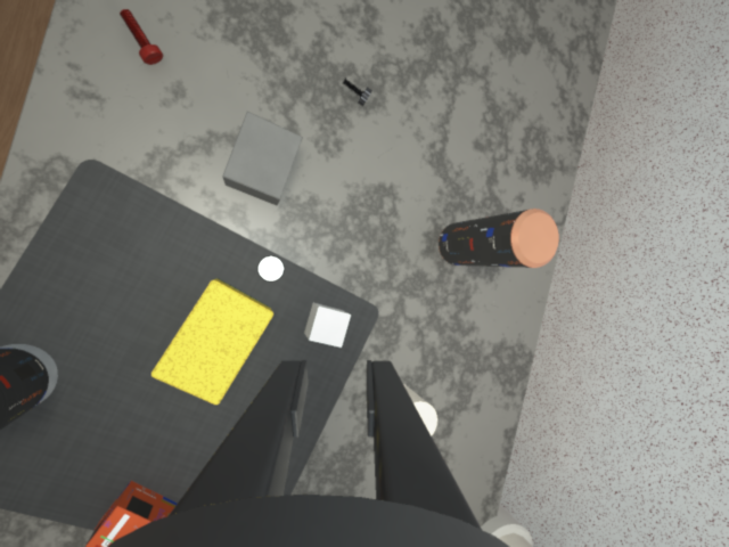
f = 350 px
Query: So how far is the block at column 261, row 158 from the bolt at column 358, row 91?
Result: 13.9 centimeters.
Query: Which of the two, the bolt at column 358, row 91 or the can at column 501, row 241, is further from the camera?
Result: The bolt.
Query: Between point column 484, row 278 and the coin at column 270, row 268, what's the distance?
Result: 26.9 centimeters.
